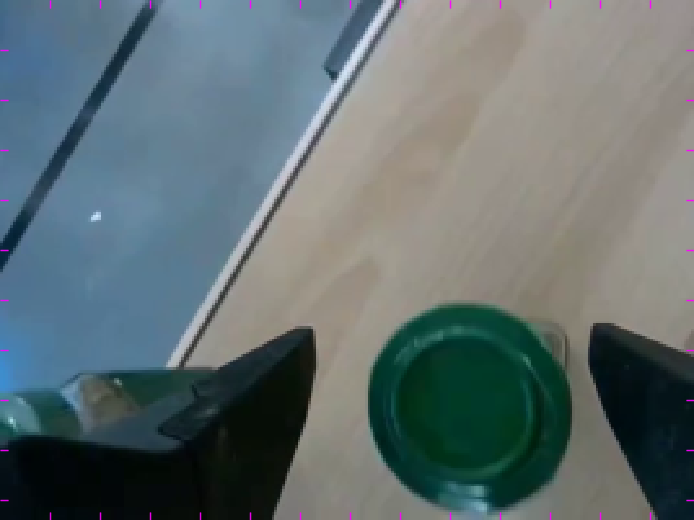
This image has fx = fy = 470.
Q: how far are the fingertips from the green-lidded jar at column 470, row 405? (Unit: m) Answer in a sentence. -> The Euclidean distance from the gripper fingertips to the green-lidded jar at column 470, row 405 is 0.016 m.
